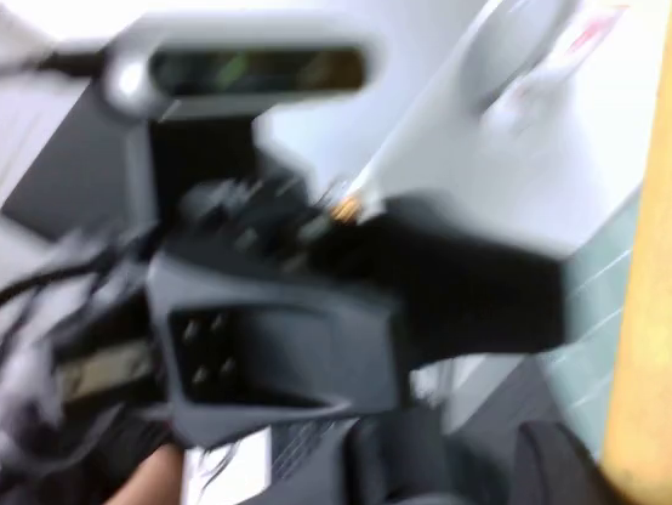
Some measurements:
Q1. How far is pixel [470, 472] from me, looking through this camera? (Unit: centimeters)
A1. Roughly 42.0 centimeters

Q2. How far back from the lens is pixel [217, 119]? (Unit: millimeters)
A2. Roughly 259 millimeters

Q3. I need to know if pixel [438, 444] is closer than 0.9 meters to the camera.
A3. Yes

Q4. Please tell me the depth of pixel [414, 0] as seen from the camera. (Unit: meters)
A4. Roughly 1.014 meters

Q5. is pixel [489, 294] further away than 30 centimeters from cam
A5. No

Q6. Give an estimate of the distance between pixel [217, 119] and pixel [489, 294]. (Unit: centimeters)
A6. Roughly 12.1 centimeters

